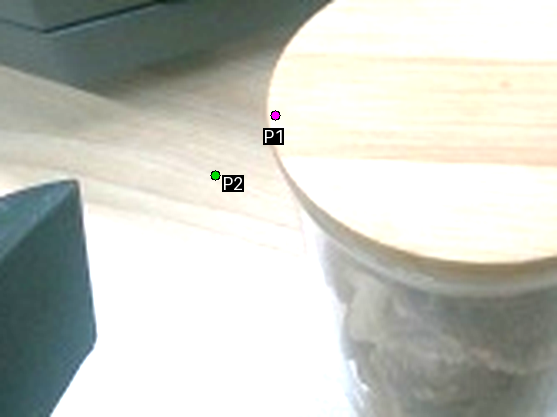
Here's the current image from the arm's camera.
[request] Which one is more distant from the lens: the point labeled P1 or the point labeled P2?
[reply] The point labeled P2
